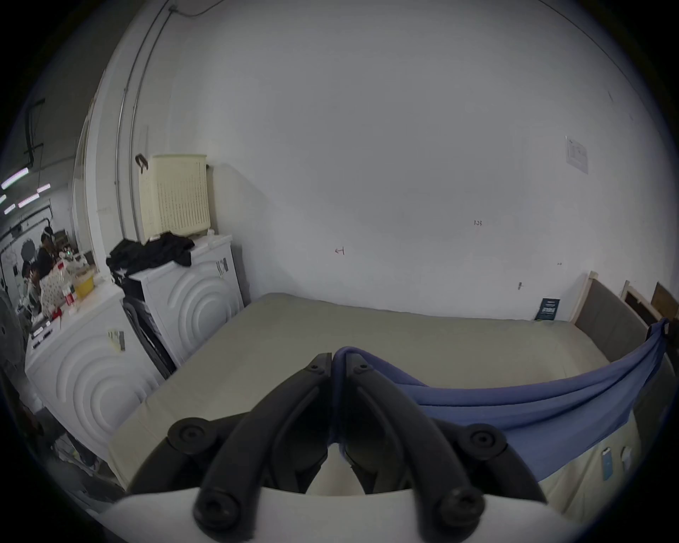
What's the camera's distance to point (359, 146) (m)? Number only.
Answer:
0.761
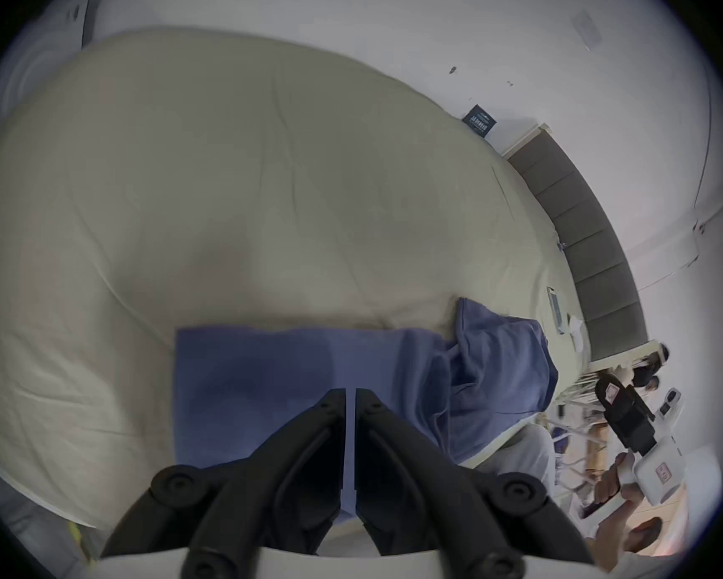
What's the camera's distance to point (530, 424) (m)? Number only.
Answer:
0.327
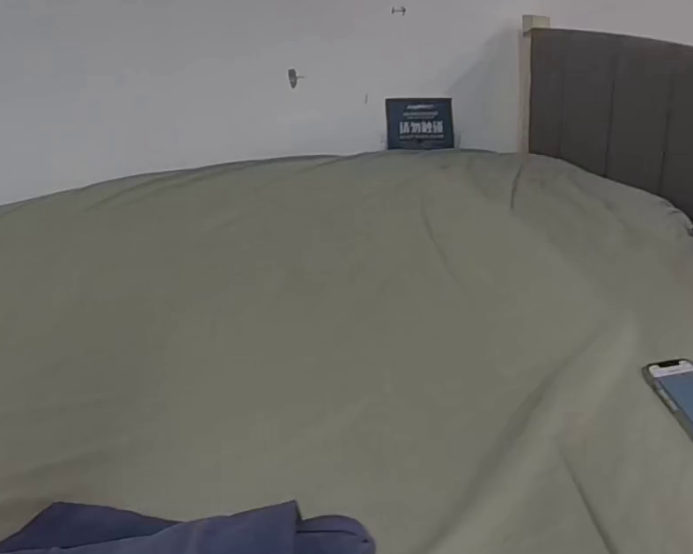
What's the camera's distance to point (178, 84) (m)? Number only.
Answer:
1.063
